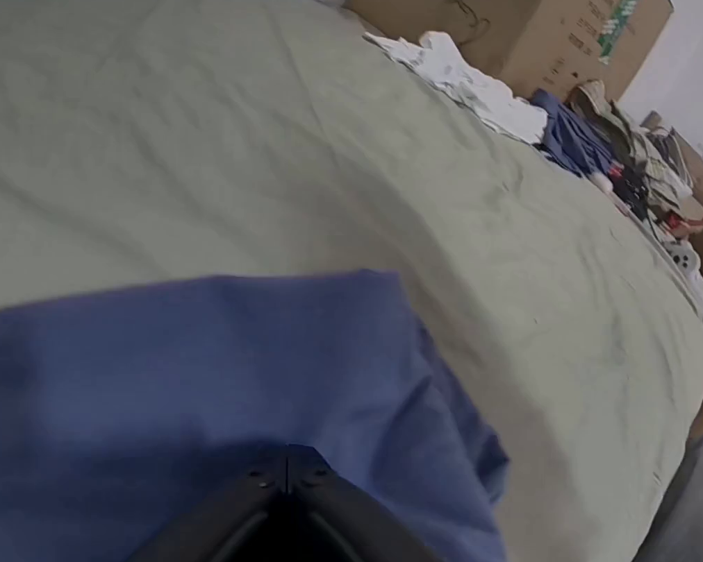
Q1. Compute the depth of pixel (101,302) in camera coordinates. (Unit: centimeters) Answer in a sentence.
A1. The estimated depth of pixel (101,302) from the camera is 15.4 centimeters.

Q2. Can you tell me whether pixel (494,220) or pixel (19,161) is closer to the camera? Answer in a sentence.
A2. Between pixel (19,161) and pixel (494,220), the nearer to the camera turns out to be pixel (19,161).

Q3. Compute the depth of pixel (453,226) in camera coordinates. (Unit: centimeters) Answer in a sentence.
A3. Measured from the camera, pixel (453,226) is 32.3 centimeters away.

